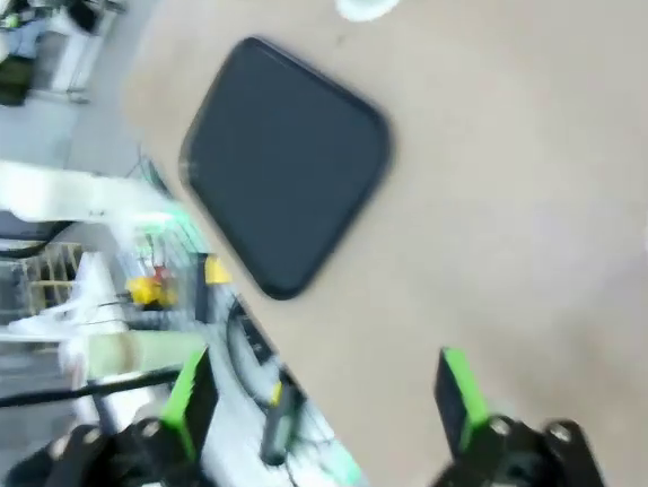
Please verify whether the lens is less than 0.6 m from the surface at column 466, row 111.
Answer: yes
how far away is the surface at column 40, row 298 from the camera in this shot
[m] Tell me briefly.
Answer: Looks like 2.801 m.
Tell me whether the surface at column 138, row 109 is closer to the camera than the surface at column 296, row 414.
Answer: no
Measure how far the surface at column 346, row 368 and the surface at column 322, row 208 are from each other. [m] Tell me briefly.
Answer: Best guess: 0.182 m.
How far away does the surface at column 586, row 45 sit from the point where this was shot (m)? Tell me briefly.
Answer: About 0.288 m.
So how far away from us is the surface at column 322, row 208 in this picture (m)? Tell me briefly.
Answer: Estimated at 0.464 m.
